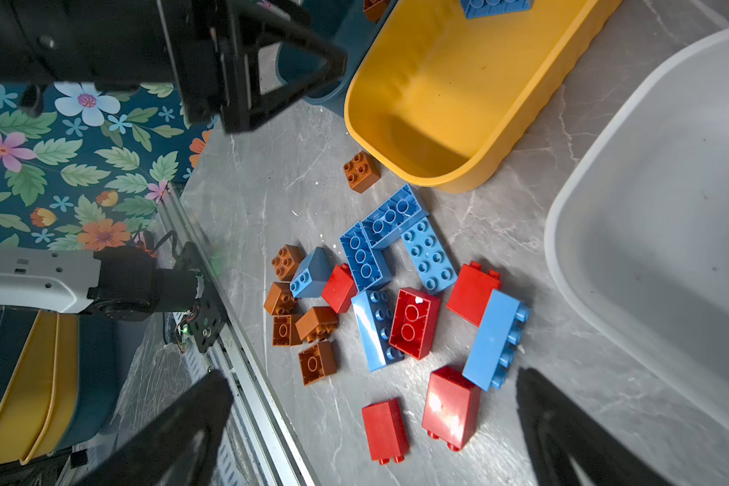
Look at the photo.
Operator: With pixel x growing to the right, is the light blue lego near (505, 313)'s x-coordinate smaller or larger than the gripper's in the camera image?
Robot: larger
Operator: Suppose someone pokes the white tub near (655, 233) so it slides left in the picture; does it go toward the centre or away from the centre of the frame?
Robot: toward the centre
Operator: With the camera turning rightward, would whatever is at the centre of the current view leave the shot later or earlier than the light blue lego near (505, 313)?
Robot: earlier
